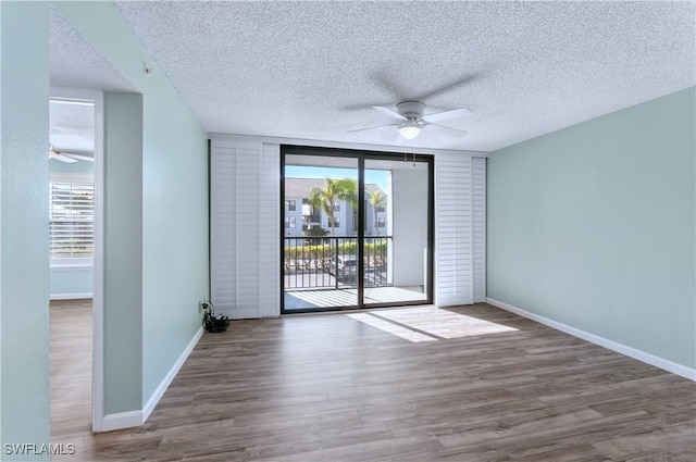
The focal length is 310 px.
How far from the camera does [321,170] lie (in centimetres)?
496

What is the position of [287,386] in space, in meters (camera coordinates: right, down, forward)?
(-0.48, 1.25, 2.47)

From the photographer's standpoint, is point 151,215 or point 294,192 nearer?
point 151,215

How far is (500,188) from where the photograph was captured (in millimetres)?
4746

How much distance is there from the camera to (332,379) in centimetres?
258

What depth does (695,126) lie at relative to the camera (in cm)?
254

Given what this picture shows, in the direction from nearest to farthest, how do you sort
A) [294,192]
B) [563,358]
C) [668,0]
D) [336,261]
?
[668,0], [563,358], [294,192], [336,261]

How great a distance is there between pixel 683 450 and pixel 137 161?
12.2 feet

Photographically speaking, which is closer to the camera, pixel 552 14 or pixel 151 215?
pixel 552 14

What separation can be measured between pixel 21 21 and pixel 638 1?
2683 mm

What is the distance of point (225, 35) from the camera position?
1.88 metres

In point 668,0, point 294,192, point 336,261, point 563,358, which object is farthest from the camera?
point 336,261

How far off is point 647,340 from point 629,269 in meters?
0.68

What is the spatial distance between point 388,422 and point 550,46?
2.67 m

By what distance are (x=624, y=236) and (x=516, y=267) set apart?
1.53 meters

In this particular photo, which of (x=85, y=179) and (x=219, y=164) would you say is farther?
(x=85, y=179)

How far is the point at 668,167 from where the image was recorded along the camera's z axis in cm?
272

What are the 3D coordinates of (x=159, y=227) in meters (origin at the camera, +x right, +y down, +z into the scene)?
(-1.38, -0.02, 2.25)

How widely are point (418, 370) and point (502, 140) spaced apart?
10.8ft

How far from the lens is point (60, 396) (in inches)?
89.8

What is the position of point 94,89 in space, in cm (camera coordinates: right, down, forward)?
(-154, -86, 186)

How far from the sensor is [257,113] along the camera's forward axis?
3219mm

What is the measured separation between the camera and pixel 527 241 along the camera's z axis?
4.26 metres
